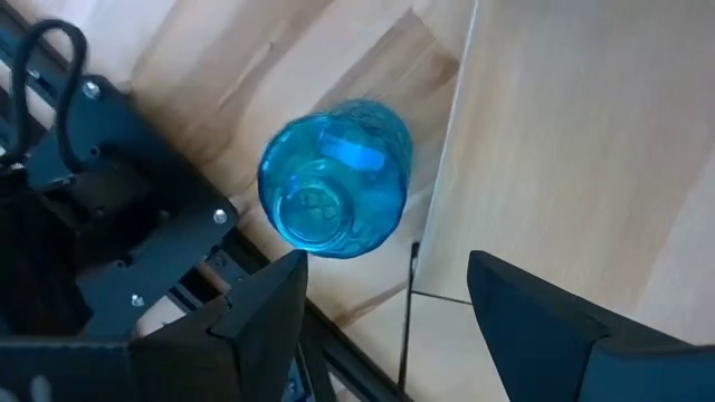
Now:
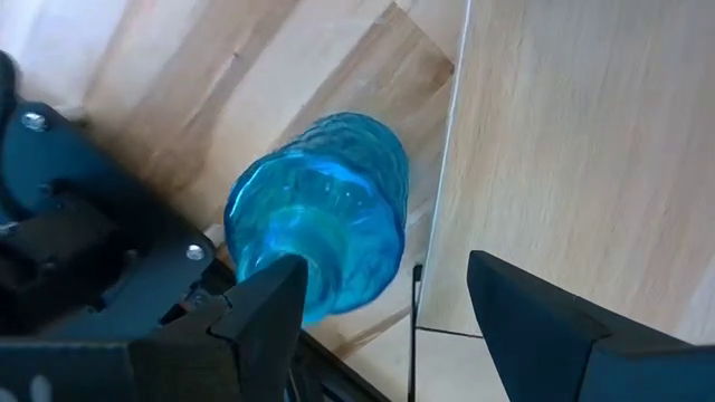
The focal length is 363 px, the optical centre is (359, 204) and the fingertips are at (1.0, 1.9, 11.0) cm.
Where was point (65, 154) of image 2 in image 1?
[113, 121]
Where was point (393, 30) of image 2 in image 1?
[408, 33]
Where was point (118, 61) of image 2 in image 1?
[166, 45]
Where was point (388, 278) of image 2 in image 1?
[388, 232]
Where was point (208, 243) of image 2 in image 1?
[232, 209]
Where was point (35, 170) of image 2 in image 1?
[89, 133]
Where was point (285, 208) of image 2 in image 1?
[311, 160]
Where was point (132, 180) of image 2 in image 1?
[168, 149]
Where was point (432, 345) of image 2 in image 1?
[426, 312]
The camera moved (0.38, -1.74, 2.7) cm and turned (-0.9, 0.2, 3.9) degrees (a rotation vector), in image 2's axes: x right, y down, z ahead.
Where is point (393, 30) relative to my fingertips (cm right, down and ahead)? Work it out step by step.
In image 1: (408, 33)
Lens distortion: small
Without the rotation = (408, 33) rotated by (0.9, -0.2, -3.9) degrees = (395, 23)
Disparity in y = 23 - 30 = -7 px, too small to triangulate
Estimated depth ≈ 17.1 cm
Right of the camera = (x - centre x) · depth / focal length = (393 - 359) · 17.1 / 363 = 1.6 cm
Down from the camera = (y - centre y) · depth / focal length = (30 - 204) · 17.1 / 363 = -8.2 cm
Offset = (right, down, depth) - fingertips = (1.6, -8.2, 17.1) - (1.0, 1.9, 11.0) = (0.6, -10.1, 6.1) cm
Would closing now pinch that exact spot? no
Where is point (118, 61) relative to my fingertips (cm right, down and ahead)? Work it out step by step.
In image 1: (166, 45)
Lens distortion: small
Without the rotation = (166, 45) rotated by (0.9, -0.2, -3.9) degrees = (152, 52)
Disparity in x = 152 - 118 = 34 px
Pixels from centre = 152 - 359 = -207 px
Depth = (focal length · move right - pixels from centre · move ahead) / disparity = (363 · 0.38 - (-207) · 2.7) / 34 = (137.94 - (-558.9)) / 34 = 696.84 / 34 = 20.5 cm
Right of the camera ≈ -13.8 cm
Down from the camera ≈ -8.2 cm
Offset = (right, down, depth) - fingertips = (-13.8, -8.2, 20.5) - (1.0, 1.9, 11.0) = (-14.8, -10.1, 9.5) cm
Would closing now pinch that exact spot? no
